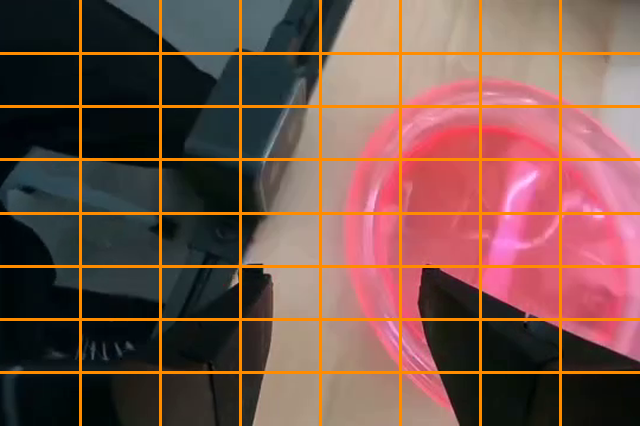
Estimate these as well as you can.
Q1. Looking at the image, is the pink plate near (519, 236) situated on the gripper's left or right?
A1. From what I can see, right.

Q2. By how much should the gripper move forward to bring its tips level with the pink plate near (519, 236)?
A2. 6.9cm.

